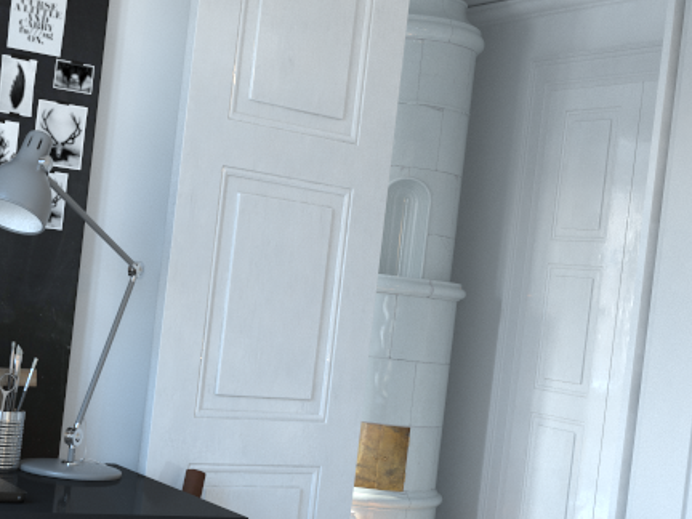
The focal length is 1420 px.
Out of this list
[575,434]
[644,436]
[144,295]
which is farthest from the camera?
[575,434]

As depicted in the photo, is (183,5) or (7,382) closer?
(7,382)

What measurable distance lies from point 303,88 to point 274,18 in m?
0.19

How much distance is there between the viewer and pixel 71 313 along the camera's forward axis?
10.8 feet

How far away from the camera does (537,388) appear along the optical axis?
22.6 feet

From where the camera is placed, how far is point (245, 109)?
3.44m

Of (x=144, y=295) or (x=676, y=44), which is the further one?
(x=676, y=44)

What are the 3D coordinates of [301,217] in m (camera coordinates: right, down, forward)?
(-0.11, -0.11, 3.56)

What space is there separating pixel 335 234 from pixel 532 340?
11.3 ft

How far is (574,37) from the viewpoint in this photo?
23.1 feet

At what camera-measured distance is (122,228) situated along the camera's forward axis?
342cm

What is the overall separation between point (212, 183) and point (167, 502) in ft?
2.85

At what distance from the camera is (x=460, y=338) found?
24.6ft

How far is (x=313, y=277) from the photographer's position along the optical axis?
3595mm

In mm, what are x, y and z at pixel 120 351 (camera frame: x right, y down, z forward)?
(-549, 225, 3433)

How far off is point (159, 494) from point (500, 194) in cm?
468

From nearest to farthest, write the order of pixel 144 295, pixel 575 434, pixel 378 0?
pixel 144 295, pixel 378 0, pixel 575 434

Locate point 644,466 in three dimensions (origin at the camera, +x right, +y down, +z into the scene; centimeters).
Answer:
(96, 67, 464)

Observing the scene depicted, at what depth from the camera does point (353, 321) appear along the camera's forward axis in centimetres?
369

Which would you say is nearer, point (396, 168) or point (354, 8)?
point (354, 8)

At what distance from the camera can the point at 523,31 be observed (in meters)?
7.36

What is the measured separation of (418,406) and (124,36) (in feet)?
12.5

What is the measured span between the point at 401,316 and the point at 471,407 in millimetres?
814
